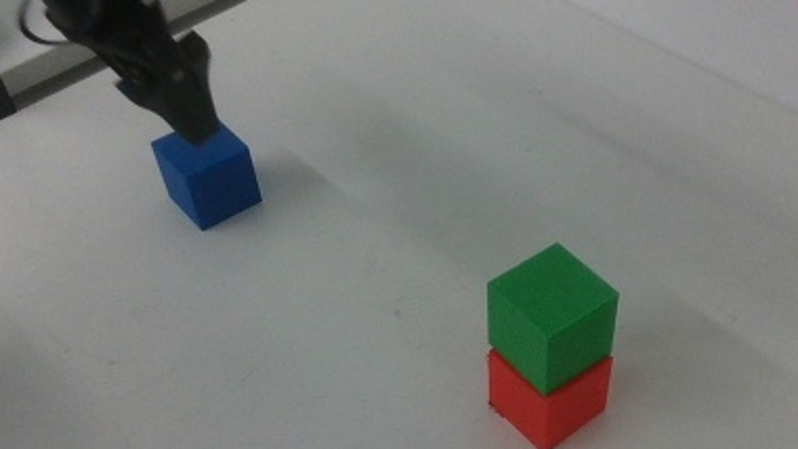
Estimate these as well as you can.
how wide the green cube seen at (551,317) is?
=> 7.0 centimeters
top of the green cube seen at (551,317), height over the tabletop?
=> 10.6 centimeters
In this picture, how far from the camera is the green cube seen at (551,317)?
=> 48.0 centimeters
